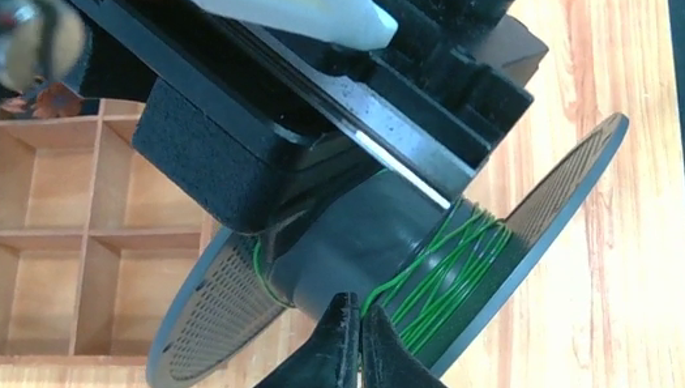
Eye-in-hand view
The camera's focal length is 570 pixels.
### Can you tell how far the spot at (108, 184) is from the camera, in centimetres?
Depth: 41.5 cm.

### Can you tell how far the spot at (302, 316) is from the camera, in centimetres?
Depth: 39.6 cm.

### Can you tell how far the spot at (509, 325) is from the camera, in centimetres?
Depth: 37.2 cm.

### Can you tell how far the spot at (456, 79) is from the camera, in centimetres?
Depth: 6.7 cm.

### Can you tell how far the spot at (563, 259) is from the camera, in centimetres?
Depth: 38.1 cm.

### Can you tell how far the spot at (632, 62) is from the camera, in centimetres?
Depth: 41.9 cm.

